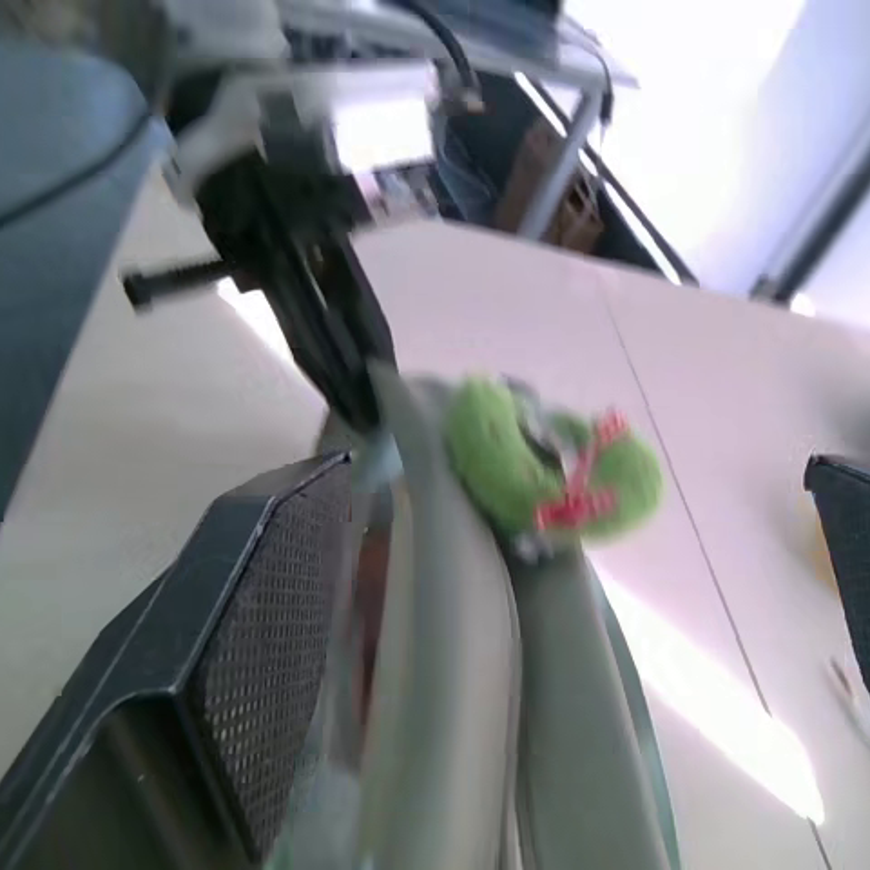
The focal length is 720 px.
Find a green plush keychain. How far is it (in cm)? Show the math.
Location: (559, 479)
Edge pixels: (447, 446), (653, 510)
Span in pixels = sqrt((653 - 447)**2 + (510 - 446)**2) = 216 px
Actual span ~ 6.0 cm
Depth = focal length * actual span / span in pixels = 720 * 6.0 / 216 = 20.0 cm
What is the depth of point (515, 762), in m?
0.159
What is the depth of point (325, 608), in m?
0.089
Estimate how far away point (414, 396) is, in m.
0.216
